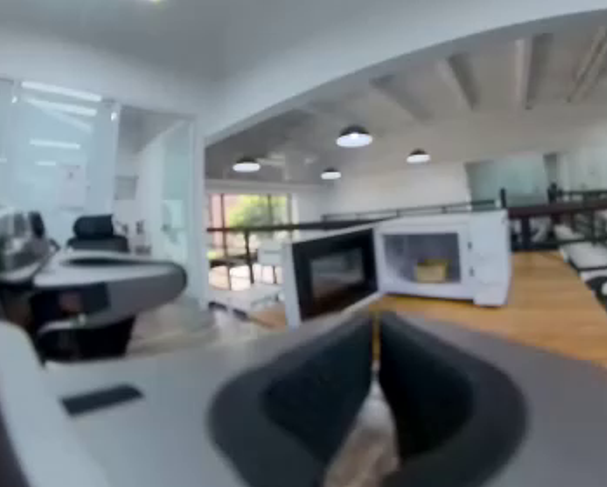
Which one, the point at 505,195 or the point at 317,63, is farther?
the point at 505,195

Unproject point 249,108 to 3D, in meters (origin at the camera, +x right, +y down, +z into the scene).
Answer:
(-0.642, -1.410, 2.629)

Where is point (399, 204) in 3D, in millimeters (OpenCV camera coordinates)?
(2270, -899, 5915)

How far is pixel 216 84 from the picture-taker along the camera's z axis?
312.0 cm

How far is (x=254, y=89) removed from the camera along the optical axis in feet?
8.41

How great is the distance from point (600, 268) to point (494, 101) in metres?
5.16

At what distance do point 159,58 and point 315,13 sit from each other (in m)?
2.16

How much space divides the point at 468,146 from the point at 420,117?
1378 millimetres

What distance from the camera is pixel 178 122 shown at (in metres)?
3.36

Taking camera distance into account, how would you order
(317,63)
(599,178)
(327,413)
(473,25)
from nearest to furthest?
(327,413) < (473,25) < (317,63) < (599,178)

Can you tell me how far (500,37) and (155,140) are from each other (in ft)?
15.98

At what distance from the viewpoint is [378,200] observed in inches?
246.77

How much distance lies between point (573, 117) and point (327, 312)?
6337mm

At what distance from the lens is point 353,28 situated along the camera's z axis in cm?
164.3

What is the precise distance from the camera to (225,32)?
9.264ft

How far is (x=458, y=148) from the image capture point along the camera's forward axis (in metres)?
4.80

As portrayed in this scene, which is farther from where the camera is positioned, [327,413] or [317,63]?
[317,63]

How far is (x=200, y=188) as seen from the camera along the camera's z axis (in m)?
3.31

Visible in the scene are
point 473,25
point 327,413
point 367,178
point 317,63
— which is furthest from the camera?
point 367,178

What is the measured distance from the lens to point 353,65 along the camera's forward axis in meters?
1.69

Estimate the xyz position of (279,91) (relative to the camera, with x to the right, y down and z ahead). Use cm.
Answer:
(-29.9, -144.1, 229.4)

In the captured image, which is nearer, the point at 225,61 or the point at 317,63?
the point at 317,63

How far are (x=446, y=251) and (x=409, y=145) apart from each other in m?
5.64
